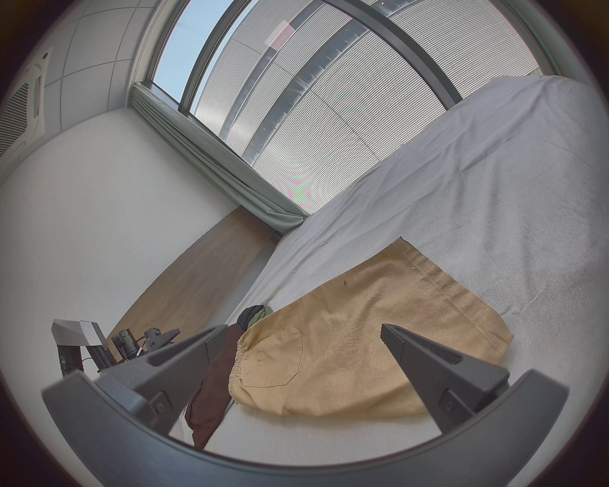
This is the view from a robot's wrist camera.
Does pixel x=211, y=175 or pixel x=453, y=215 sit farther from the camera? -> pixel x=211, y=175
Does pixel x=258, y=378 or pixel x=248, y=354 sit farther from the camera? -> pixel x=248, y=354
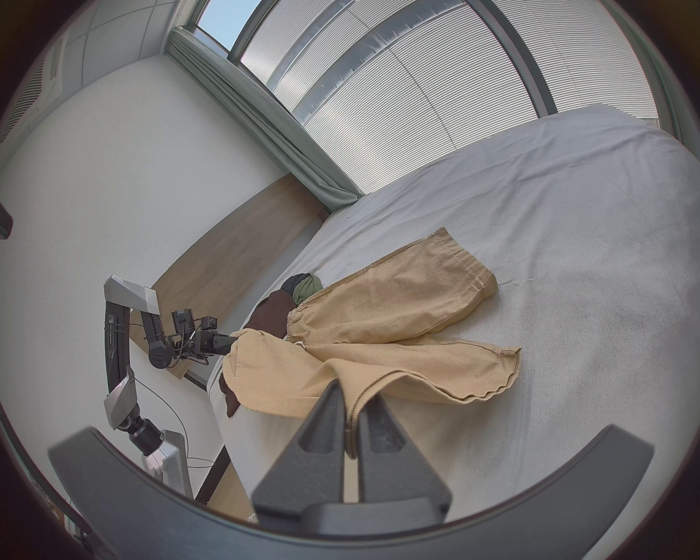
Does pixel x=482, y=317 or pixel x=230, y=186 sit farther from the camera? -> pixel x=230, y=186
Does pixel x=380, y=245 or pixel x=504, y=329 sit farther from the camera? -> pixel x=380, y=245
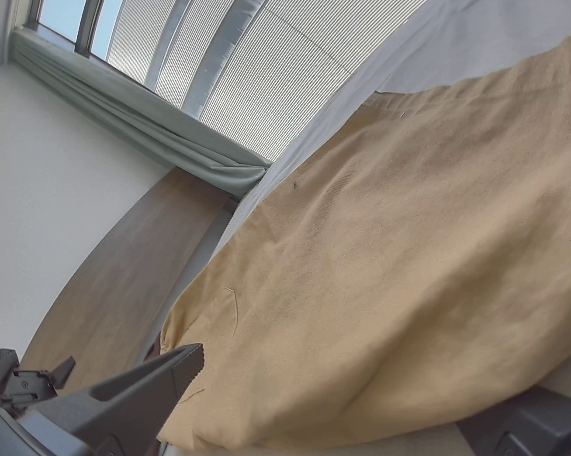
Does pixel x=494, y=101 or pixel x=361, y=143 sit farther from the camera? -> pixel x=361, y=143
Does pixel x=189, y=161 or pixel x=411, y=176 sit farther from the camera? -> pixel x=189, y=161
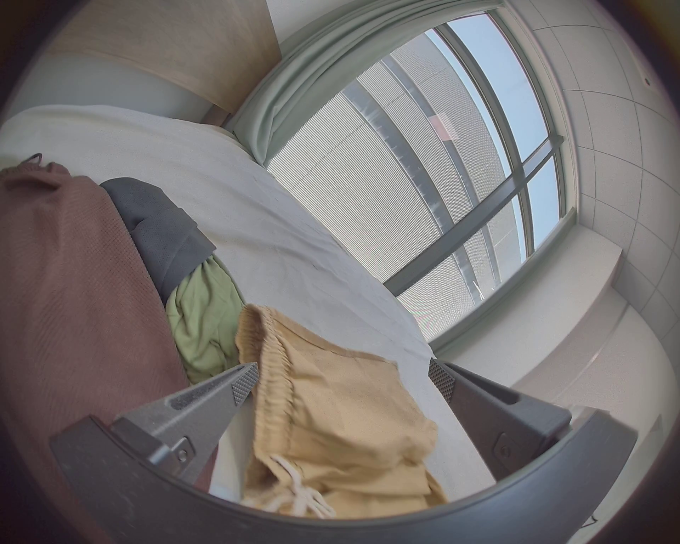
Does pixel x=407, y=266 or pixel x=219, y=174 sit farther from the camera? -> pixel x=407, y=266
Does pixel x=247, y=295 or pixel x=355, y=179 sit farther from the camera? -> pixel x=355, y=179
